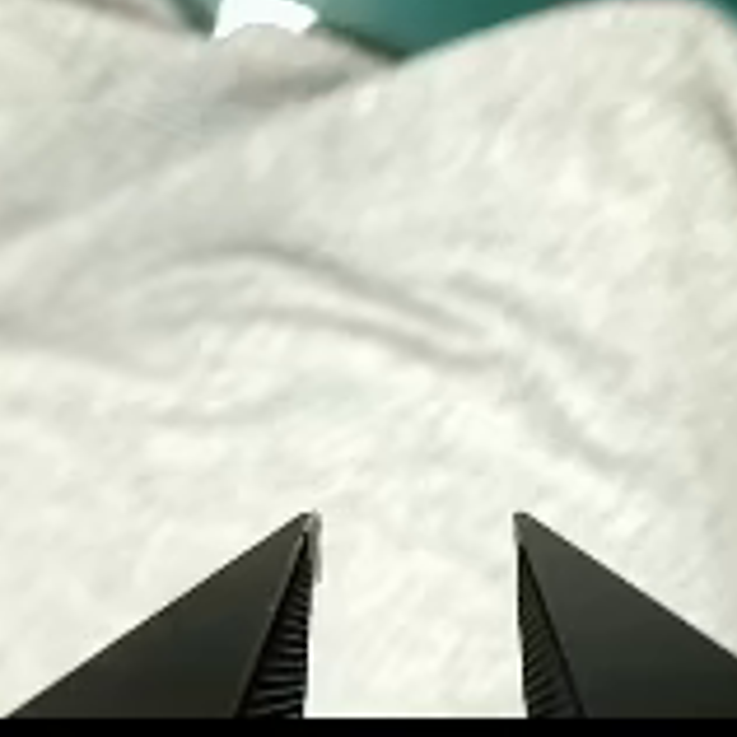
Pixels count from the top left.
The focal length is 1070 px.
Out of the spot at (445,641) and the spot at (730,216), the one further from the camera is the spot at (445,641).
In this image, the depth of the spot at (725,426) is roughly 27.6 cm.
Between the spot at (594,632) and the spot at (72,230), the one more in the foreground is the spot at (594,632).
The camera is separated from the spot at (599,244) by 27.4 cm.
